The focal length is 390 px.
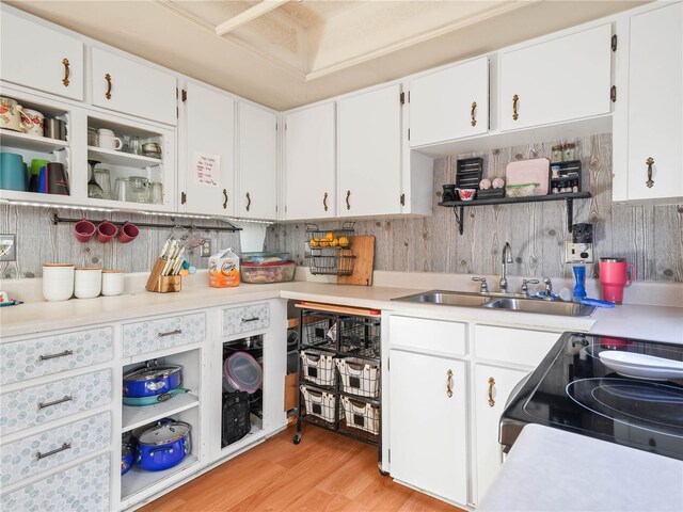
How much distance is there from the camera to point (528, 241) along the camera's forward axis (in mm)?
2205

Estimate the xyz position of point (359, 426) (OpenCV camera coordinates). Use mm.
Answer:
(98, 948, 2176)

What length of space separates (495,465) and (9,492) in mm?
1821

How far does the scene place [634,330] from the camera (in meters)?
1.32

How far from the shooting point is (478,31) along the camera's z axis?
73.1 inches

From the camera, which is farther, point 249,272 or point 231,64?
point 249,272

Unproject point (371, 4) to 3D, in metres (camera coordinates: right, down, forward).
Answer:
(0.16, -1.35, 2.10)

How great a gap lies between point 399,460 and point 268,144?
217 centimetres

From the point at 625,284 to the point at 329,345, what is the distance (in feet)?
5.16

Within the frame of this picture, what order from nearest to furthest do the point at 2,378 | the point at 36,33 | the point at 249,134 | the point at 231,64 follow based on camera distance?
the point at 2,378 < the point at 36,33 < the point at 231,64 < the point at 249,134

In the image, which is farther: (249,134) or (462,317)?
(249,134)

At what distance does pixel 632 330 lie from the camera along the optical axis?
4.32 ft

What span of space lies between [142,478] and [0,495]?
61cm

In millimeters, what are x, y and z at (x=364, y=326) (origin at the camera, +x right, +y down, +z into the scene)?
(137, 423, 2326)

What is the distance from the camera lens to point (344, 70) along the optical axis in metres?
2.27

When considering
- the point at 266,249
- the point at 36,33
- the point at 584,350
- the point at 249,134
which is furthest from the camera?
the point at 266,249

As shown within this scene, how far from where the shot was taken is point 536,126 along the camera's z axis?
6.17 feet

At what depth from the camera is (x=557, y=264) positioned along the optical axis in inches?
83.4

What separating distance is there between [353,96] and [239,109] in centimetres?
76

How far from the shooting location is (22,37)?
167cm

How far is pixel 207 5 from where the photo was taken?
1854 mm

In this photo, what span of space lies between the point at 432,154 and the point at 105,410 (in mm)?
2153

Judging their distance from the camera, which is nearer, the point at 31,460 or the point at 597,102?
the point at 31,460
